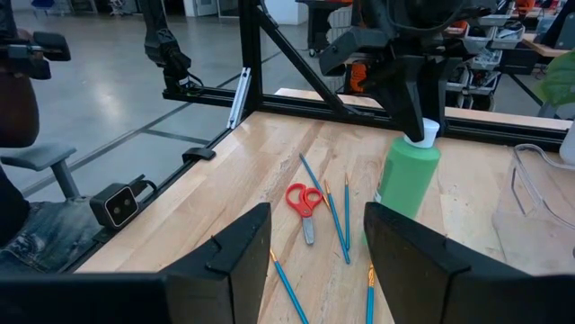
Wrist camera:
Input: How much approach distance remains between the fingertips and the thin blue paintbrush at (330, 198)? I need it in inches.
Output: 12.1in or so.
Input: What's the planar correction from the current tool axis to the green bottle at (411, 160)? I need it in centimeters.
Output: Go 10.9cm to the right and 4.1cm down.
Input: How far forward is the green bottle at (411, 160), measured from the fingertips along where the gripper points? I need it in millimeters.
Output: The green bottle at (411, 160): 168mm.
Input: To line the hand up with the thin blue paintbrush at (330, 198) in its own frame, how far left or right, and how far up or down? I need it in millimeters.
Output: Go 53mm to the right and 153mm down.
